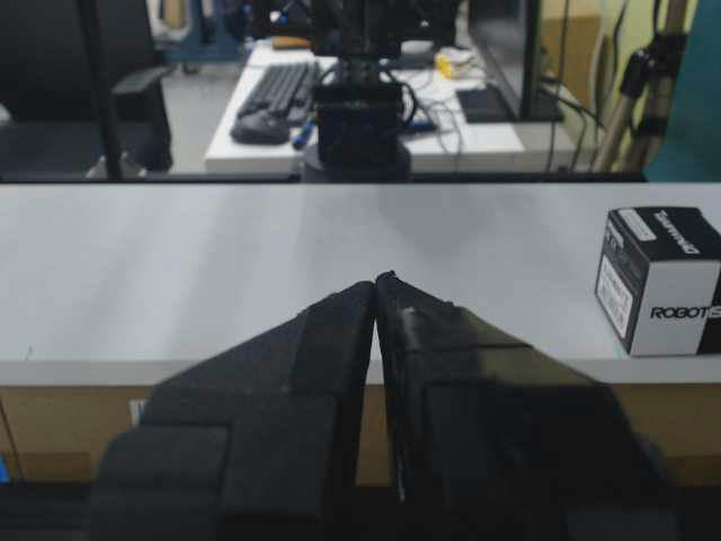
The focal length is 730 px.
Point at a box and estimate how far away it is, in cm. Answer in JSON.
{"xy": [659, 281], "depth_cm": 34.1}
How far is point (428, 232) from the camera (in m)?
0.48
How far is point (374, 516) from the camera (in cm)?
41.2
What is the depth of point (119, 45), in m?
1.57
